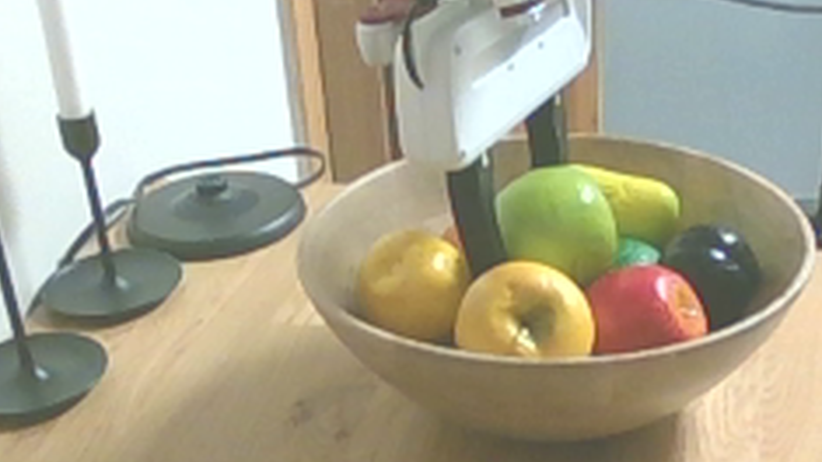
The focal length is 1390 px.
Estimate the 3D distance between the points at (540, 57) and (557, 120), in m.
0.058
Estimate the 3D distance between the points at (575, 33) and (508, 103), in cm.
10.1
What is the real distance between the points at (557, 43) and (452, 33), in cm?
13.2
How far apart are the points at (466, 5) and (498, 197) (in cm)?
11.2
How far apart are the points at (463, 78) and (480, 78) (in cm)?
2.1
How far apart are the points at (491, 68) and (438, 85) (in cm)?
5.2
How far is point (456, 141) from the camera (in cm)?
73.5
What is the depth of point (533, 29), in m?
0.810
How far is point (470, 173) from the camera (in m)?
0.780
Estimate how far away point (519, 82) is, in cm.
79.4
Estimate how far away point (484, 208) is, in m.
0.792
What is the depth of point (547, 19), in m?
0.826
